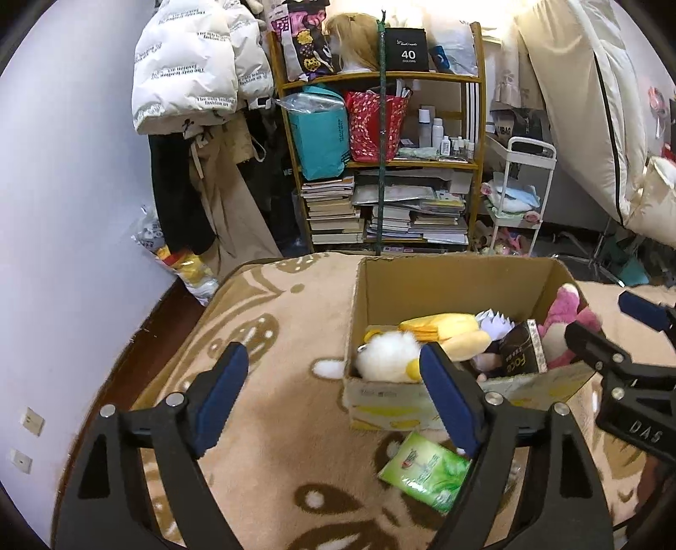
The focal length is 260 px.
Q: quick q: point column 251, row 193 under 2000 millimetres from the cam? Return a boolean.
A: True
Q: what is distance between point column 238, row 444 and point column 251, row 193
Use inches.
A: Around 34.9 inches.
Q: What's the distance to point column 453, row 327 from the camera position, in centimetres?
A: Around 21.0 centimetres.
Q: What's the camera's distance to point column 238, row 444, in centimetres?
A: Around 22.7 centimetres.
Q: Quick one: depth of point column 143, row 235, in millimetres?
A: Around 764 millimetres.
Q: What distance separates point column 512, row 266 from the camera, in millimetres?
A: Around 242 millimetres.
